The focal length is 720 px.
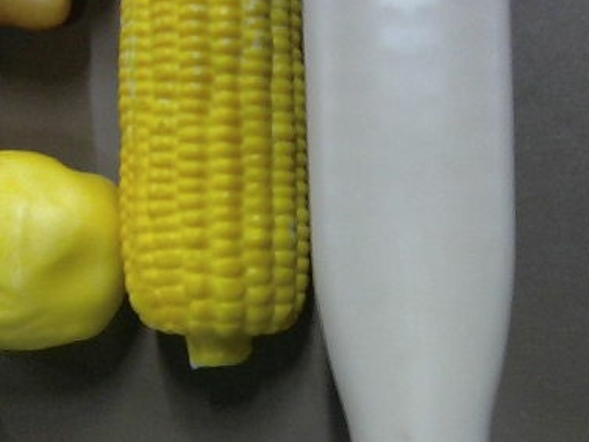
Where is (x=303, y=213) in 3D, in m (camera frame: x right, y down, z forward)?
(0.003, -0.002, 0.198)

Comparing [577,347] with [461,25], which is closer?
[461,25]

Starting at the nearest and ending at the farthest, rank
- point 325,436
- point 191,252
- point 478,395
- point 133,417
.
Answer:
point 478,395 < point 191,252 < point 325,436 < point 133,417

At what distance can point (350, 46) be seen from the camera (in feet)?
0.393

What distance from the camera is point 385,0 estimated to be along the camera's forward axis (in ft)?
0.386

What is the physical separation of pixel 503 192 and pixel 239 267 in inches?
3.37

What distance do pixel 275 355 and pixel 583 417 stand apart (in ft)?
0.303

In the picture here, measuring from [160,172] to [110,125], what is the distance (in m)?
0.066

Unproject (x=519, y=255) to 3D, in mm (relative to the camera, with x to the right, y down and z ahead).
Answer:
(64, 10, 202)

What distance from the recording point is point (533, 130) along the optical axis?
0.661 feet

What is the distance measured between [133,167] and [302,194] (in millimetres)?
45

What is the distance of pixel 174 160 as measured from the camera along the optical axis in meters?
0.188

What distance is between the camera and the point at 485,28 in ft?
0.389

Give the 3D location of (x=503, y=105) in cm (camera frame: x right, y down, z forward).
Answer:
(3.5, -1.9, 12.0)

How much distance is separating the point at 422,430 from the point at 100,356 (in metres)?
0.157

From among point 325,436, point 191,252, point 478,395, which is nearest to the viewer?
point 478,395

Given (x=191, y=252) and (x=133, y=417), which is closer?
(x=191, y=252)

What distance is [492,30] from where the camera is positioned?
119 mm

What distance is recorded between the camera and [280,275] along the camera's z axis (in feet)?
0.628

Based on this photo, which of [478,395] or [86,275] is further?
[86,275]

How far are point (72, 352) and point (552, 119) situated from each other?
0.171 m

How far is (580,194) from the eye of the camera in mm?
197

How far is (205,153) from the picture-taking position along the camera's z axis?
7.34 inches
